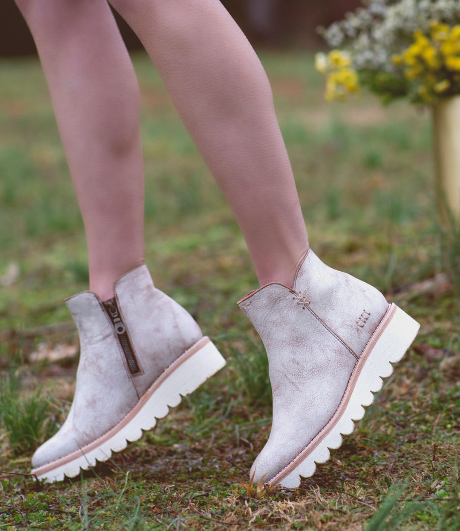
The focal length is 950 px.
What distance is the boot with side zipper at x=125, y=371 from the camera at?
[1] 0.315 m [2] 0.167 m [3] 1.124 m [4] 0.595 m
[3]
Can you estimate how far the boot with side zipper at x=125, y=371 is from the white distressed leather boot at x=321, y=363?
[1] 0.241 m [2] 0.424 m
[1]
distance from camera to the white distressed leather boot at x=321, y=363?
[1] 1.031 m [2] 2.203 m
[1]
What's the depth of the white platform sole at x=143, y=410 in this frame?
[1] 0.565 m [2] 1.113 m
[2]
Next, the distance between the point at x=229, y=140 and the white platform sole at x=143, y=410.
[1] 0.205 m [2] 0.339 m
[2]
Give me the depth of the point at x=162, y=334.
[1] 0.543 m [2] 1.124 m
[2]
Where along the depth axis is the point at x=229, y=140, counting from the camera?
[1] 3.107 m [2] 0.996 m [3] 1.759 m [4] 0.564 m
[2]
